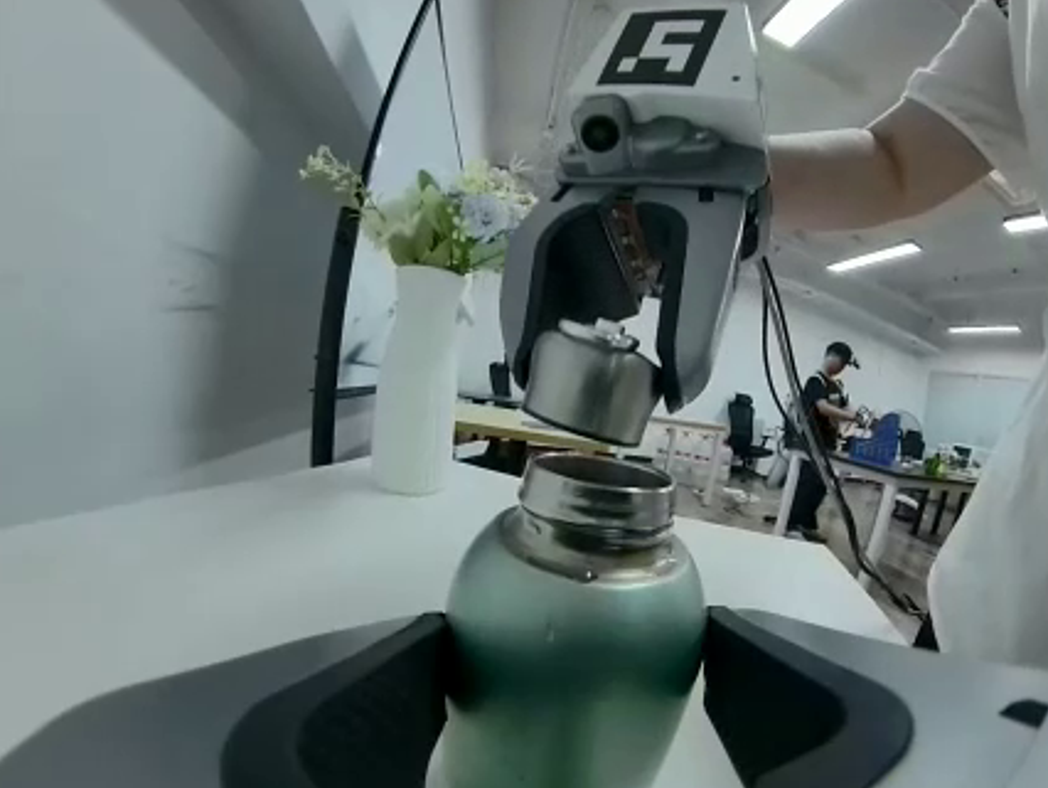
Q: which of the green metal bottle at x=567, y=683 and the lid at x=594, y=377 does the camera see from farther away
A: the lid
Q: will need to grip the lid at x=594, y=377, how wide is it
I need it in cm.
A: 4.4 cm
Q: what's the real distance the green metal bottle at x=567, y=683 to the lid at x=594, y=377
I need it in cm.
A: 8.9 cm
